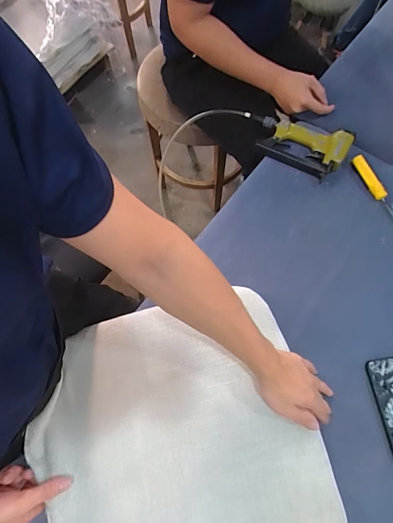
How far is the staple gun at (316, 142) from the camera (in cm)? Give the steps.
Edges: (257, 142), (345, 157)
Physical span: about 20.8 cm
Apparent span = sqrt((345 - 257)^2 + (157 - 142)^2) = 89 px
Focal length: about 330 px
Depth = focal length * physical span / apparent span = 330 * 20.8 / 89 = 77.1 cm
